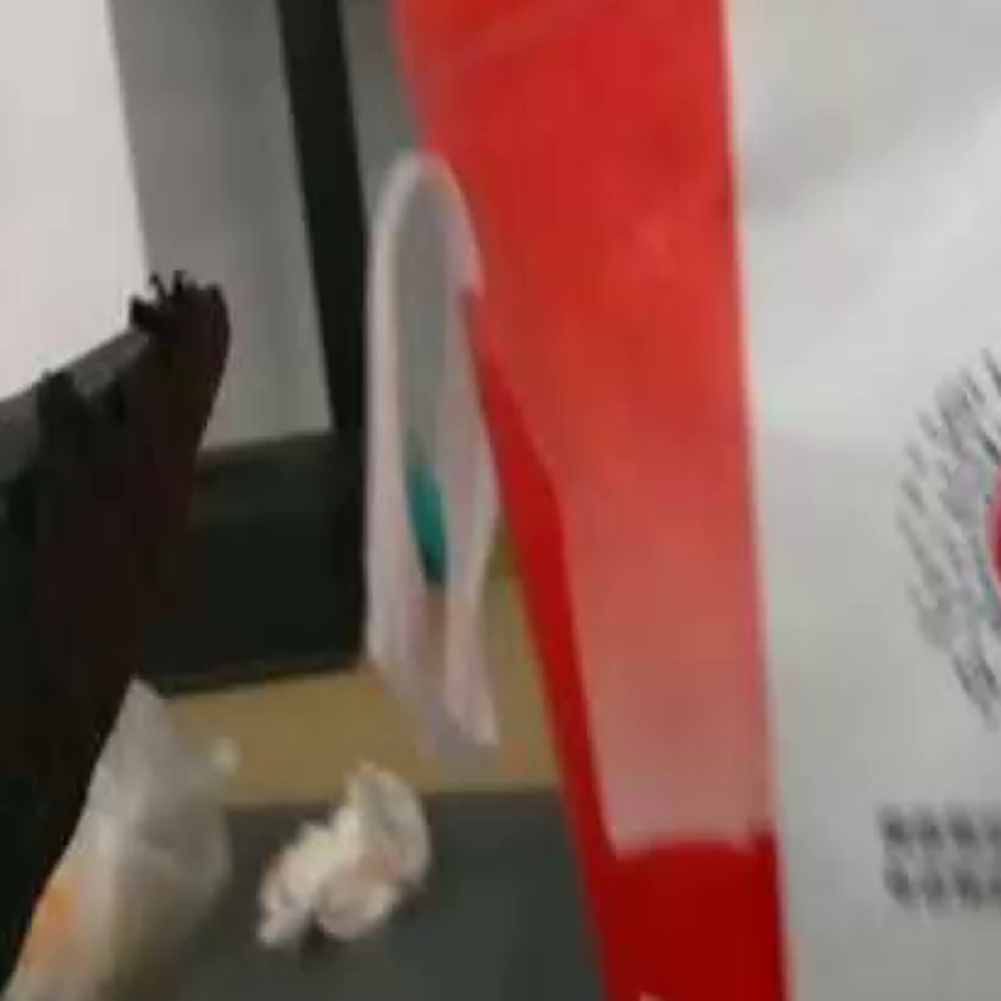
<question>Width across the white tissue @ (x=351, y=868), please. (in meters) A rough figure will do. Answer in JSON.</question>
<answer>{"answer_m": 0.05}</answer>
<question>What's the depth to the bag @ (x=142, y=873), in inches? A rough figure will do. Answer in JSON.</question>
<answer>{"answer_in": 19}</answer>
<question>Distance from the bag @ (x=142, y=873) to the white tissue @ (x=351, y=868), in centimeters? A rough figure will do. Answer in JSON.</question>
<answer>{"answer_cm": 8}</answer>
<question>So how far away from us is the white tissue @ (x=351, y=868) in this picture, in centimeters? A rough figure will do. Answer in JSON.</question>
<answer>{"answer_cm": 50}</answer>
